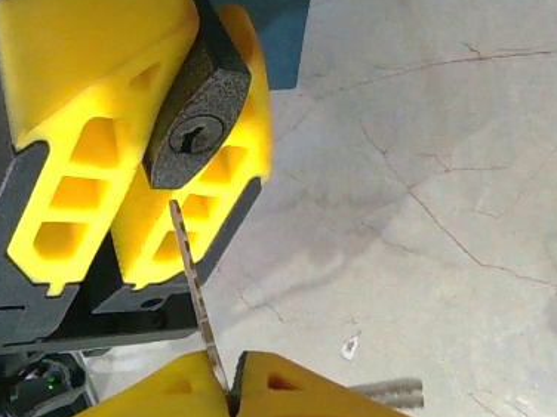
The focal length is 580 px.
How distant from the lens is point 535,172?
13.5cm

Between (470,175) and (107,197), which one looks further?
(470,175)

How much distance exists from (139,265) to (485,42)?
0.328ft

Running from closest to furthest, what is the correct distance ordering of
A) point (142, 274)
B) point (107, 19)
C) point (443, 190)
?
point (107, 19), point (142, 274), point (443, 190)

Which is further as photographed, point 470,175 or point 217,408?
point 470,175

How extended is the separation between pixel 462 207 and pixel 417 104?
1.30 inches

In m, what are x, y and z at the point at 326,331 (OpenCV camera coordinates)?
(0.015, 0.040, 0.194)

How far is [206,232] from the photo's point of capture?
0.435 ft

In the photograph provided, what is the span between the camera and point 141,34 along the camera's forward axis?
0.097 meters

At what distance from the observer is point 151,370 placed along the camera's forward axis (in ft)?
1.042

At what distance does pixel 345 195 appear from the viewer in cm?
18.9

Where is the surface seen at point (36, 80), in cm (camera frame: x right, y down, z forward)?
(-4.1, -2.1, 9.3)

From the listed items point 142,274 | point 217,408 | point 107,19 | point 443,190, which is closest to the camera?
point 217,408

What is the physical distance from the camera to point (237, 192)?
12.9cm

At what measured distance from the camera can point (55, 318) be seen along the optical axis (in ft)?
0.415

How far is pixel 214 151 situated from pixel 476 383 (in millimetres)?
87

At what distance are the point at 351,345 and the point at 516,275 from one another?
0.062 metres

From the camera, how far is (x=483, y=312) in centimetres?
14.6

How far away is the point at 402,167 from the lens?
16.9 cm

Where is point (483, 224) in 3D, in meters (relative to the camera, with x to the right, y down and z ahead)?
(0.049, 0.004, 0.146)

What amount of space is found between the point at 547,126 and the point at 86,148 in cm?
9.9

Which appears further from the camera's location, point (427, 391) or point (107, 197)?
point (427, 391)
